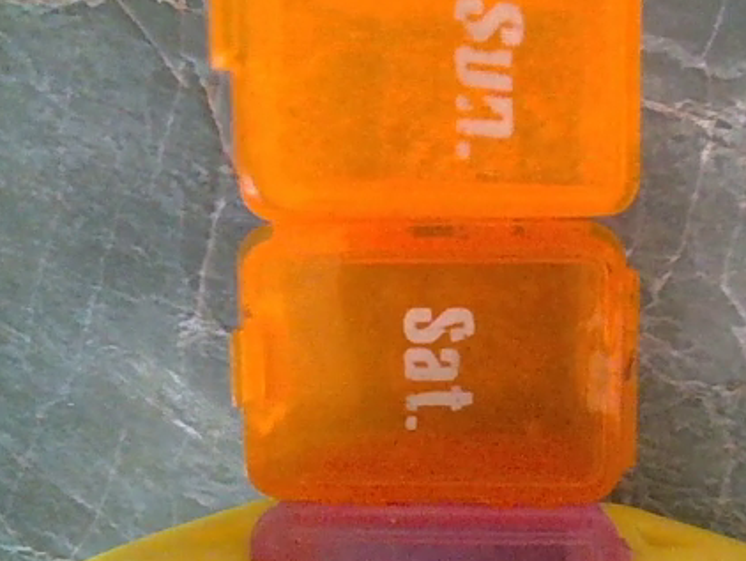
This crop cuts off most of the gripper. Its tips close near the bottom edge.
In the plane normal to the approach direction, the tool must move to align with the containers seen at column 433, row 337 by zero centimetres left and four centimetres up.
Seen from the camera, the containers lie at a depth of seven centimetres.
